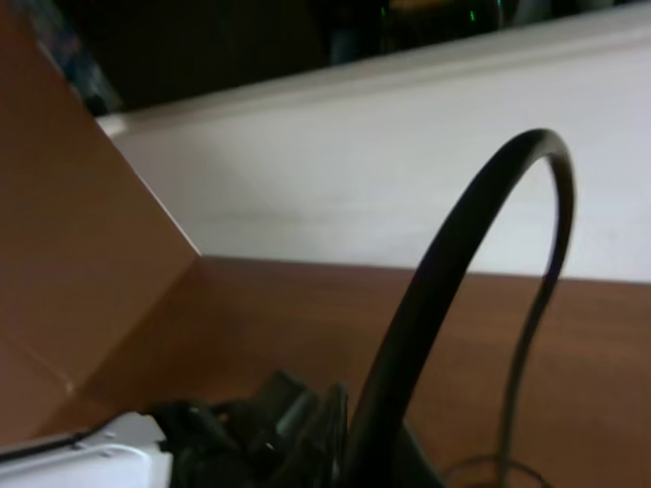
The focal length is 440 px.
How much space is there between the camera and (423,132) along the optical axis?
25.28 inches

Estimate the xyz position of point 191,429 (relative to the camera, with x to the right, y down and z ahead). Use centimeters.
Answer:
(-10.9, 15.2, 37.1)

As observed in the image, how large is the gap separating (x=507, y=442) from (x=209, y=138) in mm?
735

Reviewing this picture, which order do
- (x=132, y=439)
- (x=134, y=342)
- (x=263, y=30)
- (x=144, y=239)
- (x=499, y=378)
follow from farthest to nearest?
(x=263, y=30)
(x=144, y=239)
(x=134, y=342)
(x=499, y=378)
(x=132, y=439)

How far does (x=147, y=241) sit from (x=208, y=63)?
1.663 ft

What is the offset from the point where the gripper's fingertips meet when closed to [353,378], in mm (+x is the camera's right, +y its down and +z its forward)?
(38, 185, 621)

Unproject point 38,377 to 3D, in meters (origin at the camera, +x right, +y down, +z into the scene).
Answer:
(-0.565, 0.264, 0.918)

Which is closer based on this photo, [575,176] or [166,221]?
[575,176]

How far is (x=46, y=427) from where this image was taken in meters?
0.915

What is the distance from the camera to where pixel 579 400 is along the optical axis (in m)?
0.546

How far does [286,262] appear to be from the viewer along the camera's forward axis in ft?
3.428

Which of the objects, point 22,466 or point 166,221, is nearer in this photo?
point 22,466

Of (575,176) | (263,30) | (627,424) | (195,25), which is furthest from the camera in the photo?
(263,30)

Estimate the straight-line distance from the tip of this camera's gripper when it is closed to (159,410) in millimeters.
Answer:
346

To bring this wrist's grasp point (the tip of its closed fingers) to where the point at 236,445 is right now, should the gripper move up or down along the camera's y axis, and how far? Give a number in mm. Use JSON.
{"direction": "down", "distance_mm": 132}

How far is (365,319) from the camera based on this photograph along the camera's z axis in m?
0.806

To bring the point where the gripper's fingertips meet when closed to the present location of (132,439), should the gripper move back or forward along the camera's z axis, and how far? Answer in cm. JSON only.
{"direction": "forward", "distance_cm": 24.8}

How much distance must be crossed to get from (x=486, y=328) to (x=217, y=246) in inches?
28.29

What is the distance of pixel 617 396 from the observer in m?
0.530

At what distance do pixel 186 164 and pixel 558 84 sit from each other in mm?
744

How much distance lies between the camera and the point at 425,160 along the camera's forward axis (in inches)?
26.61

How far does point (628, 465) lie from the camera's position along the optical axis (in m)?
0.471

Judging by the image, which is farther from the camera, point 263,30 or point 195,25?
point 263,30

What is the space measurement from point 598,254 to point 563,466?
31.7 centimetres

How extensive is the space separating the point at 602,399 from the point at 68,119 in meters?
1.089

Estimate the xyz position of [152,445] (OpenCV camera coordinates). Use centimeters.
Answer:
(-12.8, 15.1, 34.0)

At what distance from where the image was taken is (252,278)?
1044 millimetres
